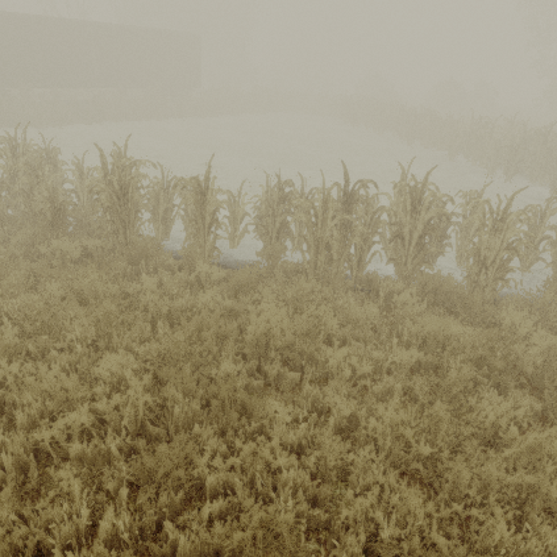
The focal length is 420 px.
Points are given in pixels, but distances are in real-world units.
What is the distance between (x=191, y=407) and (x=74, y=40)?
28915mm

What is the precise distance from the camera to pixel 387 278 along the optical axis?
287 inches

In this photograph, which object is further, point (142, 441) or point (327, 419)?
point (327, 419)

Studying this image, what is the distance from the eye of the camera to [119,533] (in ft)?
9.44

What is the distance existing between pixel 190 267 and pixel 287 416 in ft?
11.5

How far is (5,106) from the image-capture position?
70.0 ft

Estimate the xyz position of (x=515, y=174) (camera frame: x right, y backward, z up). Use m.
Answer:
(8.36, -16.02, 3.70)

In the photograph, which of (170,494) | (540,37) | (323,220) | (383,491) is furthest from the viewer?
(540,37)

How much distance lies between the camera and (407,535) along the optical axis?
10.5 feet

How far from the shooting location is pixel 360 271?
7.44 meters

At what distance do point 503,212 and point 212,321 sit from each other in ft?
15.0

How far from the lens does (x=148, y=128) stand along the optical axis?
2682 centimetres

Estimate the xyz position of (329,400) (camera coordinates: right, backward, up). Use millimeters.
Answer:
(501, -4318, -1243)

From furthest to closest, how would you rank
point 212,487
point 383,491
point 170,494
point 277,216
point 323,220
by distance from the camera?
point 277,216 > point 323,220 > point 383,491 > point 212,487 > point 170,494

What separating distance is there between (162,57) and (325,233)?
2961cm

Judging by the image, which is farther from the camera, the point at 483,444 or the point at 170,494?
the point at 483,444

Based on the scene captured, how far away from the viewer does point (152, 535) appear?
9.92 feet

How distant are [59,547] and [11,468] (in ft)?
2.86

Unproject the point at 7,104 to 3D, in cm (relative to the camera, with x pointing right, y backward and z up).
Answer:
(-1507, -2212, 963)

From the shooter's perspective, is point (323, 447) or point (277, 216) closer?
point (323, 447)
